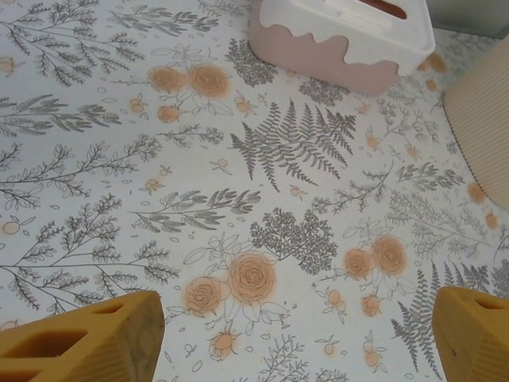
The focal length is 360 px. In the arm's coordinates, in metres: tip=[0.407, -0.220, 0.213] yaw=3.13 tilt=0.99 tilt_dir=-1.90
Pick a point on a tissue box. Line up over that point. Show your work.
Tissue box: pixel (338, 17)
Where the gripper would land: (181, 341)
Gap right in the image ≈ 0.097 m
Gap up in the image ≈ 0.274 m
Image right, in the arm's axes = (cos(yaw), sin(yaw)) = (cos(3.13), sin(3.13)) = (-1.000, 0.012)
Image up, in the arm's axes = (-sin(yaw), cos(yaw)) = (-0.012, -1.000)
Move = gap right × image right + gap up × image up = 0.097 × (-1.000, 0.012) + 0.274 × (-0.012, -1.000) = (-0.100, -0.273) m
New position = tip + move = (0.407, -0.220) + (-0.100, -0.273) = (0.307, -0.493) m
Distance to move = √((-0.100)² + (-0.273)²) = 0.291 m
Lined up already (within 0.02 m)? 0.291 ≥ 0.02, so no
